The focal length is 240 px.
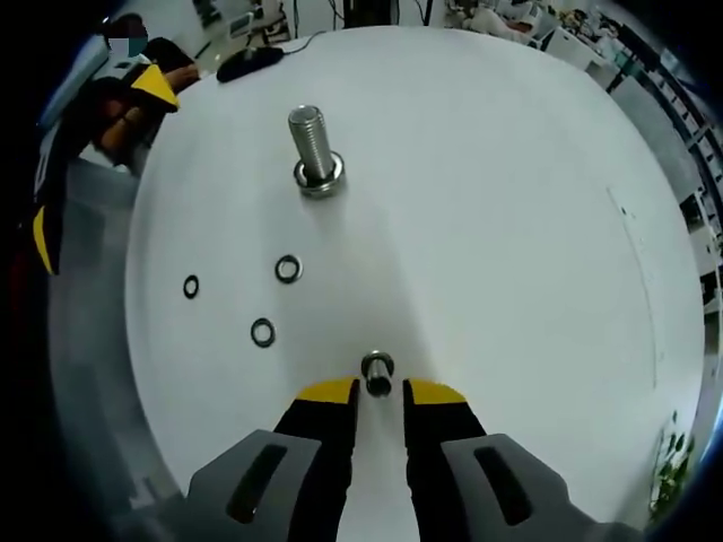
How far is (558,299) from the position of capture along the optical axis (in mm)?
143

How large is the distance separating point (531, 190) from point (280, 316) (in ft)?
0.735

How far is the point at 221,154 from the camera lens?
0.181m

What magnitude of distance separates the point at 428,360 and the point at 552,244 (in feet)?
0.457

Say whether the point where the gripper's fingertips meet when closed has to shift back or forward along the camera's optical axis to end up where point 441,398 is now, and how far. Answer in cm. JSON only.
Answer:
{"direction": "back", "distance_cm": 3.7}

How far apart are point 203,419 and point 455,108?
0.358 metres

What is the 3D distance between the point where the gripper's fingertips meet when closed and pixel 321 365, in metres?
0.036

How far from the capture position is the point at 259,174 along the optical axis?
0.171 m

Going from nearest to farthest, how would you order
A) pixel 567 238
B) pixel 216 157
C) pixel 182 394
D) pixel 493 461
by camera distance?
pixel 493 461 → pixel 182 394 → pixel 567 238 → pixel 216 157

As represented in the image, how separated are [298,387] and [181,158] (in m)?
0.272

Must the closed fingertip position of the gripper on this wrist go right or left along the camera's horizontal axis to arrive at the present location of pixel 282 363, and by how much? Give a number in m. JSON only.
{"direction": "left", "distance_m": 0.059}

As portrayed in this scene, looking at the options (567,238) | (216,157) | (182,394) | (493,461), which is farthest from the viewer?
(216,157)

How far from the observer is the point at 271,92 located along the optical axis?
20.4cm

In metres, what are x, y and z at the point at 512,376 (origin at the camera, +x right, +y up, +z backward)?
(0.096, -0.068, -0.132)

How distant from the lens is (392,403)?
0.130 metres

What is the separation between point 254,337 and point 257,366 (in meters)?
0.020

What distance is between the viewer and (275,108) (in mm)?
194

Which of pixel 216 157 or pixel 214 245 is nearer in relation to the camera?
pixel 214 245

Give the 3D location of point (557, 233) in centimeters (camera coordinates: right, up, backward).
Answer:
(16.0, 3.6, -15.6)

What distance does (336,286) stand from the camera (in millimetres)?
148

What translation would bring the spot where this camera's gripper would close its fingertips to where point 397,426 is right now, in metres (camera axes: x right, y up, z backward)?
(0.013, -0.031, -0.001)

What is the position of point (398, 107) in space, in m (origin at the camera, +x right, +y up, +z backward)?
(0.027, 0.162, -0.188)

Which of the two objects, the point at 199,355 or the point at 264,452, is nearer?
the point at 264,452

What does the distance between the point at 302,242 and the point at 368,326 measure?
0.071 metres

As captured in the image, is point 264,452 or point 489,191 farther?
point 489,191

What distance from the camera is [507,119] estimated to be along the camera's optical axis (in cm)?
18.9

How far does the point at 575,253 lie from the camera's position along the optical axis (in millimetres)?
152
